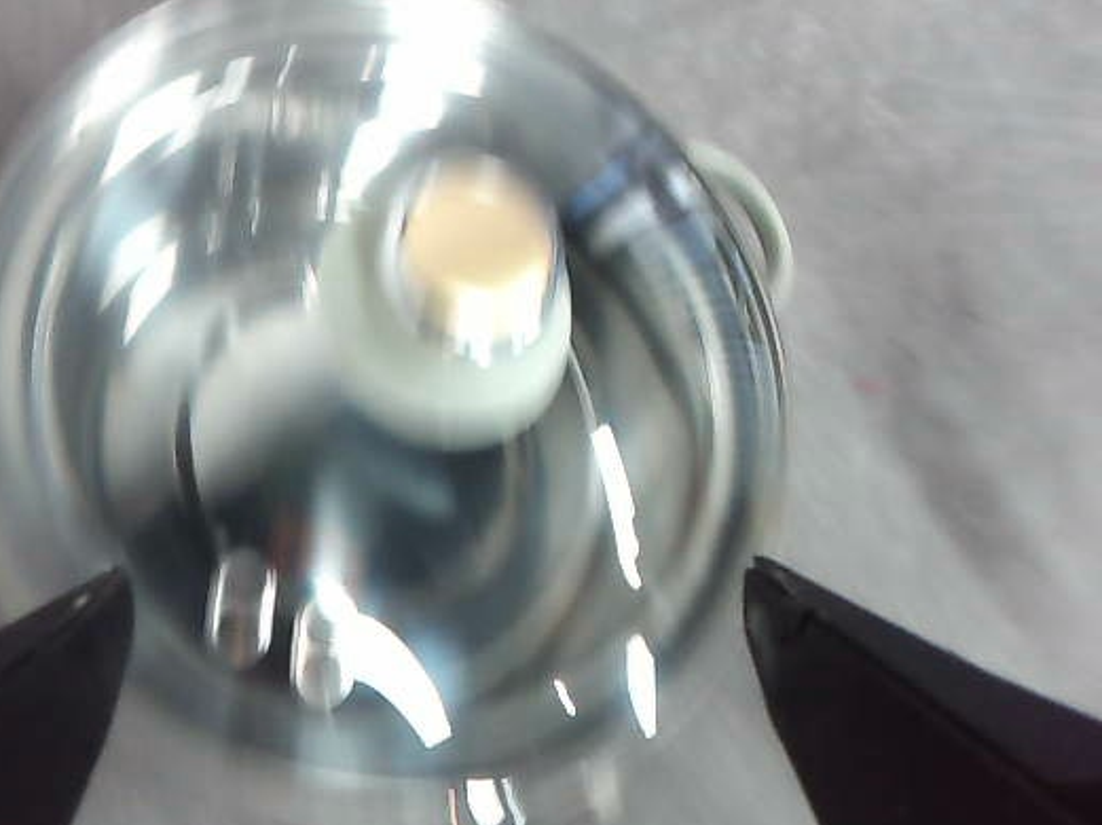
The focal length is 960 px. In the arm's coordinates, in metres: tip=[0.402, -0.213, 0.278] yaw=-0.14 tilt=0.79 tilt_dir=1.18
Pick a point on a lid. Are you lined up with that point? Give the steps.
Lid: pixel (364, 402)
Going straight down, the gripper lands at: (281, 733)
Offset right in the picture ~ 0.005 m
Offset up in the picture ~ 0.073 m
Picture right, in the arm's axes = (cos(yaw), sin(yaw)) = (cos(-0.14), sin(-0.14)) = (0.990, -0.140)
Picture up, in the arm's axes = (-sin(yaw), cos(yaw)) = (0.140, 0.990)
Move = offset right * picture right + offset up * picture up = 0.005 * (0.990, -0.140) + 0.073 * (0.140, 0.990) = (0.015, 0.072) m
Target = tip + move = (0.402, -0.213) + (0.015, 0.072) = (0.417, -0.141) m
Length of the move = sqrt(0.015**2 + 0.072**2) = 0.074 m
Lined up (within 0.02 m)? 0.074 >= 0.02, so no
